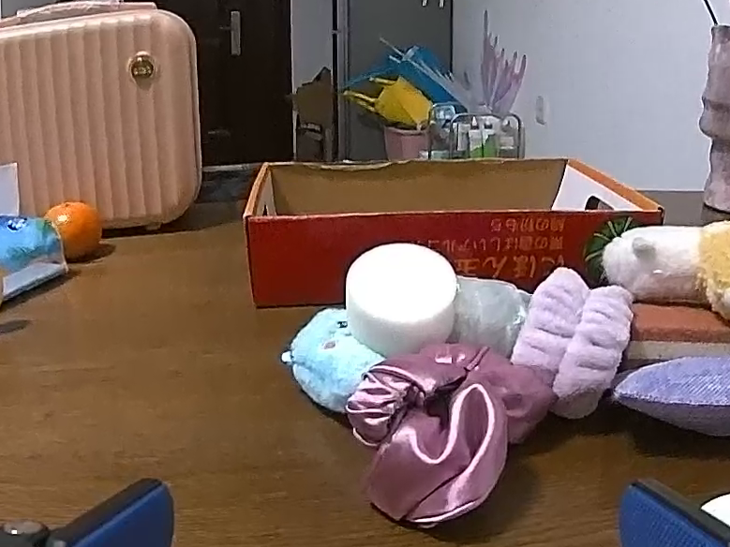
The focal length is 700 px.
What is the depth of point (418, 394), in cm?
29.4
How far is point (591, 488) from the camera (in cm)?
32.0
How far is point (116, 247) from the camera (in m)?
0.675
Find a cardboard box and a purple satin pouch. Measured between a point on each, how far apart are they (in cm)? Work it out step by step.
Cardboard box: at (514, 223), depth ≈ 52.0 cm
Purple satin pouch: at (441, 413), depth ≈ 30.2 cm
Difference across the image ≈ 13.1 cm
Depth difference = 52.0 − 30.2 = 21.8 cm
Total distance = √(difference across the image² + depth difference²) = √(13.1² + 21.8²) = 25.4 cm
